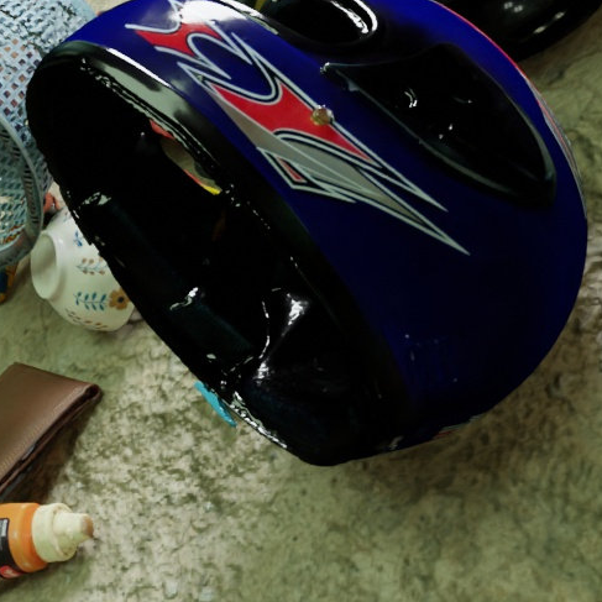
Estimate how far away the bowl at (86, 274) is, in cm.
93.1
